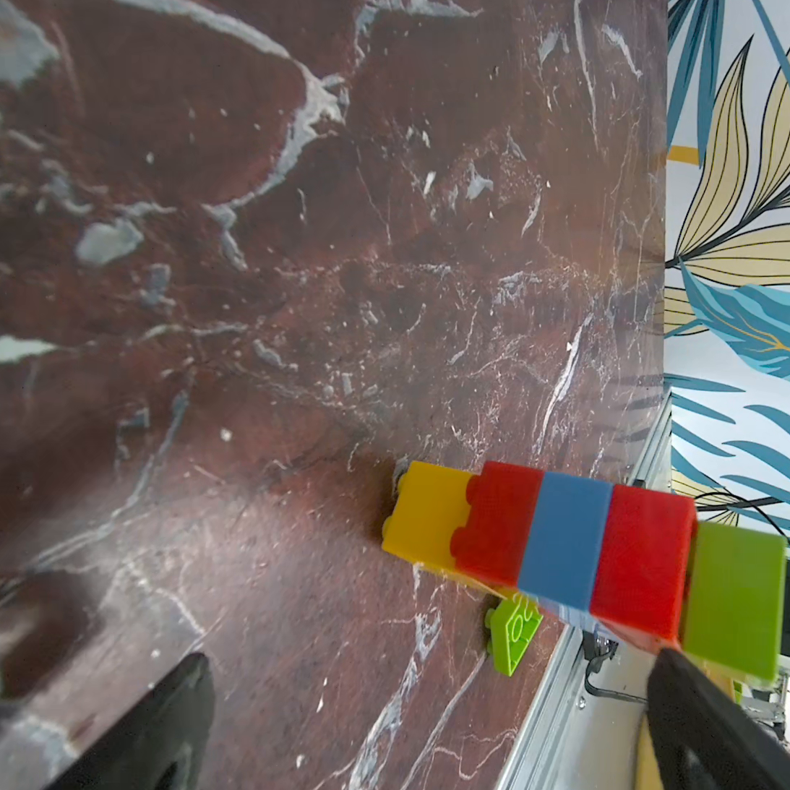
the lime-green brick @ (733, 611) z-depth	4.6 inches
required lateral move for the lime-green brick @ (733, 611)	Right
